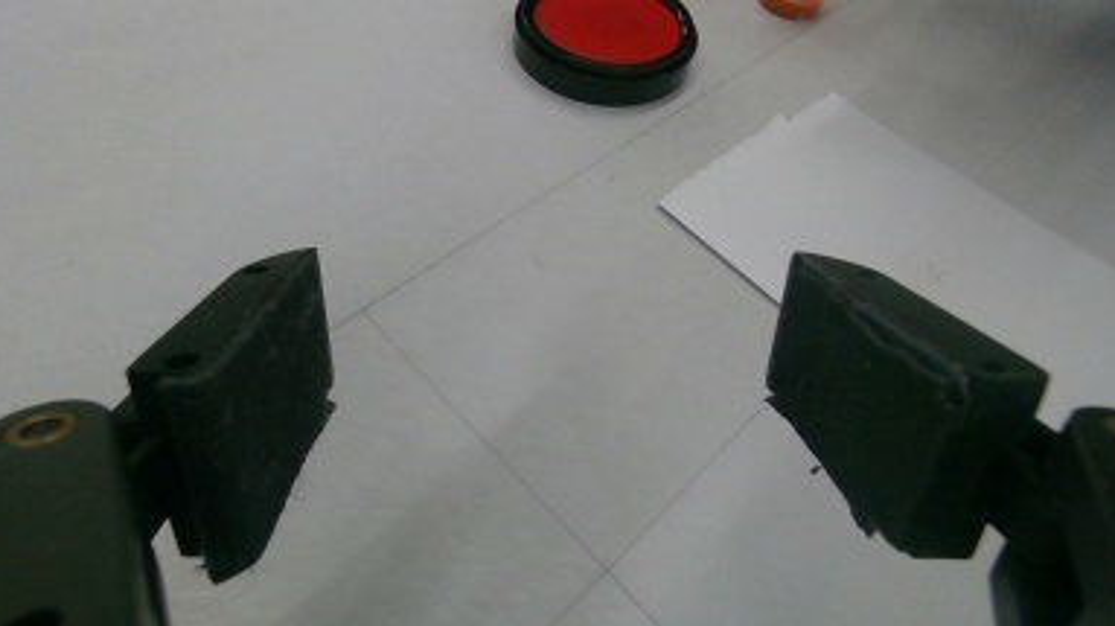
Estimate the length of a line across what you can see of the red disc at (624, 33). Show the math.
Physical size ≈ 5.2 cm
Opposite edges: (542, 33), (679, 33)
Size in the image = 679 - 542 = 137 px
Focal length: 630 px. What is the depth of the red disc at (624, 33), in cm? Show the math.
Distance = focal length * physical size / size in the image = 630 * 5.2 / 137 = 23.9 cm
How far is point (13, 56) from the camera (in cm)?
21.6
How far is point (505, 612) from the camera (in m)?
0.136
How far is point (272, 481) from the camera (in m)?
0.088
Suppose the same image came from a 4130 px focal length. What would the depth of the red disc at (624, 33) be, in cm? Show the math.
Distance = focal length * physical size / size in the image = 4130 * 5.2 / 137 = 156.8 cm
